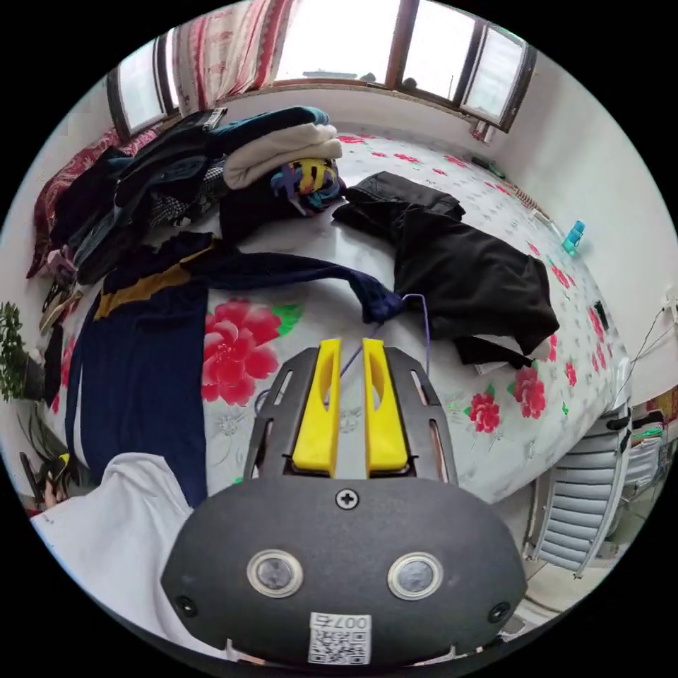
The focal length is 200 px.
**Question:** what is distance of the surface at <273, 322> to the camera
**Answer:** roughly 35.1 cm

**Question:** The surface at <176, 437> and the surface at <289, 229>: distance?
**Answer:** roughly 52.5 cm

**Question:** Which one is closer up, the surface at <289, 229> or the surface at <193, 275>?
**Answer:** the surface at <193, 275>

